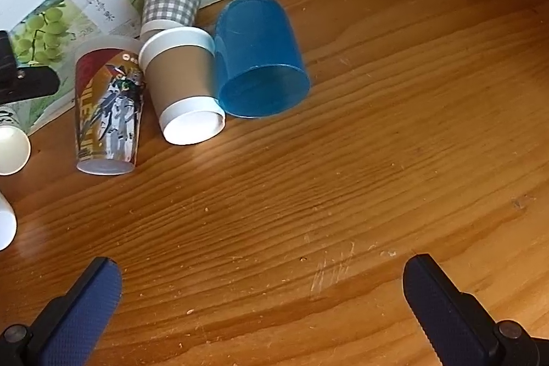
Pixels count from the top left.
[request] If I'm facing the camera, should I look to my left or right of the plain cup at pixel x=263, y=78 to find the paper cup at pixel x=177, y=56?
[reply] Right
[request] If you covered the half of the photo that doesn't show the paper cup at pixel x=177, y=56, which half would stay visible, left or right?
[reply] Left
